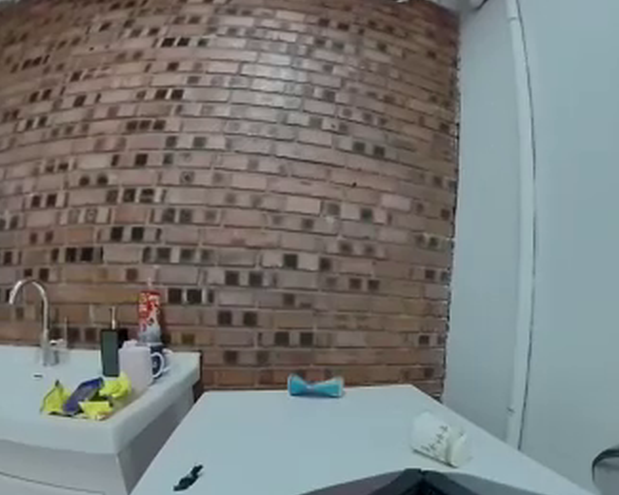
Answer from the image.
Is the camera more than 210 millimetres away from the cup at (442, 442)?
Yes

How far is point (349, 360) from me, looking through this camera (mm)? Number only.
885

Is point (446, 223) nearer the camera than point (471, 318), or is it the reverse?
point (471, 318)

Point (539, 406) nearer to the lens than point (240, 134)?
Yes

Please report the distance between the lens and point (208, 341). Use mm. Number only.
881

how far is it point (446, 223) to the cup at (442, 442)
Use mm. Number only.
832

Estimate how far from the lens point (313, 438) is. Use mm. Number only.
446

